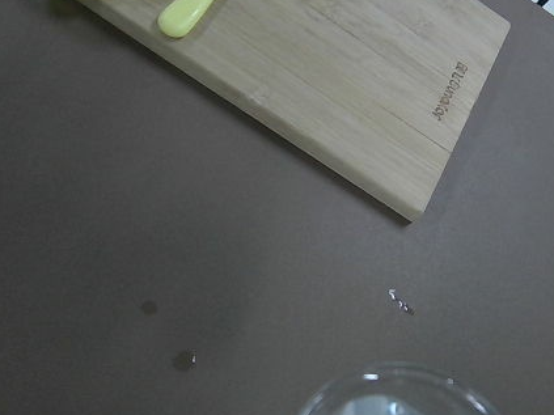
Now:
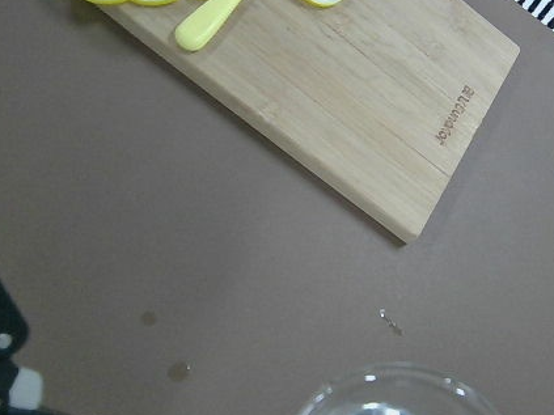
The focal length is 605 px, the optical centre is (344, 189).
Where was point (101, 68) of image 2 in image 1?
[84, 61]
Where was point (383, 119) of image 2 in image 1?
[377, 98]
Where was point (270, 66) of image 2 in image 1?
[258, 50]
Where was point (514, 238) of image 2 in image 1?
[521, 212]
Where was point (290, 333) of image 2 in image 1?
[297, 318]
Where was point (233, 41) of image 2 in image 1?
[218, 27]
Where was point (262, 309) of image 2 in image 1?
[266, 295]
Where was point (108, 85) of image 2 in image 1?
[92, 77]
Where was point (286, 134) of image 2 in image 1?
[278, 116]
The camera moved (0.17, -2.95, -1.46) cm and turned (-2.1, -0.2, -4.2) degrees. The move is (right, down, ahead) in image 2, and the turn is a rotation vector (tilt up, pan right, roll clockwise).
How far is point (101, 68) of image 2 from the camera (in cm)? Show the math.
Same point in image 1: (84, 61)
Lens distortion: small
Corrected for the turn = (84, 61) rotated by (2.1, 0.2, 4.2) degrees = (95, 19)
Parallax in y = 19 - 68 = -49 px
Pixels from centre = 19 - 189 = -170 px
Depth = (focal length × move down - pixels from centre × move ahead) / parallax = (605 × (-2.95) - (-170) × (-1.46)) / (-49) = (-1784.75 - 248.2) / (-49) = -2032.95 / (-49) = 41.5 cm
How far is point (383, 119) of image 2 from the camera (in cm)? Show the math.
Same point in image 1: (377, 98)
Lens distortion: small
Corrected for the turn = (377, 98) rotated by (2.1, 0.2, 4.2) degrees = (387, 78)
Parallax in y = 78 - 119 = -41 px
Pixels from centre = 78 - 189 = -111 px
Depth = (focal length × move down - pixels from centre × move ahead) / parallax = (605 × (-2.95) - (-111) × (-1.46)) / (-41) = (-1784.75 - 162.06) / (-41) = -1946.81 / (-41) = 47.5 cm
